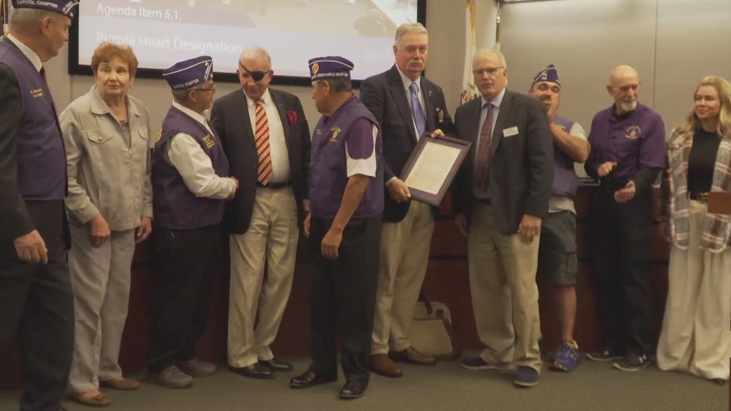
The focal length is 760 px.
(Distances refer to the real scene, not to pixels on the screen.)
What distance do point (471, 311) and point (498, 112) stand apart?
4.05 feet

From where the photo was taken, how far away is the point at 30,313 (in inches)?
103

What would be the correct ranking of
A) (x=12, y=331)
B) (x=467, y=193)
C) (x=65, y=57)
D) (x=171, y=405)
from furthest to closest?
(x=65, y=57), (x=467, y=193), (x=171, y=405), (x=12, y=331)

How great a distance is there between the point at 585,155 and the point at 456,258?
914 millimetres

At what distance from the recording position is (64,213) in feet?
8.78

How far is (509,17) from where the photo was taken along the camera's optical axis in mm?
6910

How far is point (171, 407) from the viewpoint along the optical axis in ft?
10.5

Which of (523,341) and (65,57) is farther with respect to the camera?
(65,57)

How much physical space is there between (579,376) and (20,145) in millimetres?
2863

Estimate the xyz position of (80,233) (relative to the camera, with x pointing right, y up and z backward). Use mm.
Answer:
(-1200, -119, -3159)

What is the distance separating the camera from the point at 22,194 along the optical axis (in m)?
2.50

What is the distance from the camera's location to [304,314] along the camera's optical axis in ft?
13.6

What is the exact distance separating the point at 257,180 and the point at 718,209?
7.85ft

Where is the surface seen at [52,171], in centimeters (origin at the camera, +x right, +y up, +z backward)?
(-107, 11, -256)

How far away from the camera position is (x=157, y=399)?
331 cm

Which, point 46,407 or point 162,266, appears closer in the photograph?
point 46,407

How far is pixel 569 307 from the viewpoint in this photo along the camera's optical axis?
13.4ft

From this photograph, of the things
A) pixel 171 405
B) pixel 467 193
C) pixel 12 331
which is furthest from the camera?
pixel 467 193

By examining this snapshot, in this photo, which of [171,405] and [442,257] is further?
[442,257]

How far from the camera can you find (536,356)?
12.3ft

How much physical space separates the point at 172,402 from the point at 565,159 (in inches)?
93.3

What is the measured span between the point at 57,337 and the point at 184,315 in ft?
3.05

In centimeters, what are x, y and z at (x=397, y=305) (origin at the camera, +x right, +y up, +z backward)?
(17, -53, -403)
